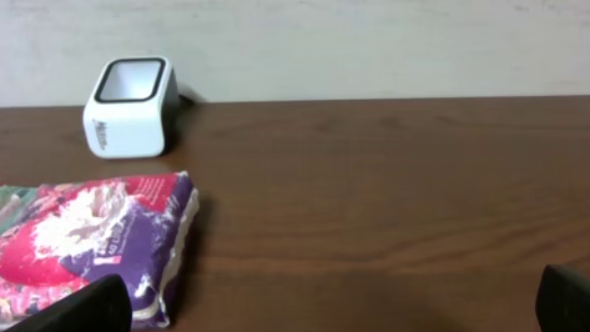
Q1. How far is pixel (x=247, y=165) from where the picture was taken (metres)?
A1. 0.46 metres

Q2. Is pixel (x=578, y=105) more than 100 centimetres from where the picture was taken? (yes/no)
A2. no

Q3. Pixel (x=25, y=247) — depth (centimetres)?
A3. 28 centimetres

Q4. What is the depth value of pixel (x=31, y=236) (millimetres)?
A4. 284 millimetres

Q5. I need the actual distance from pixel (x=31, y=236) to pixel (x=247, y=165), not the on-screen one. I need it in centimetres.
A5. 22 centimetres

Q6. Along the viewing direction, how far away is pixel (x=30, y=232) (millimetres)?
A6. 286 millimetres

